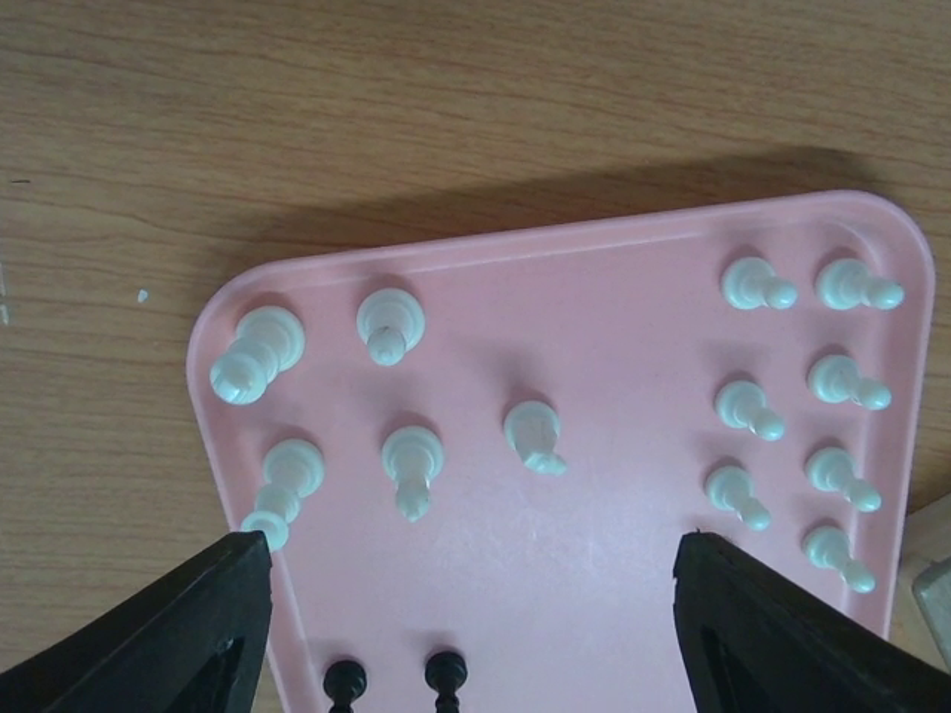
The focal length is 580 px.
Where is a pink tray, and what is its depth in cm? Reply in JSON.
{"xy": [532, 572], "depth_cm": 20.6}
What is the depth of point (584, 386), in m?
0.186
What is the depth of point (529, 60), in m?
0.158
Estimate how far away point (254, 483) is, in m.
0.185
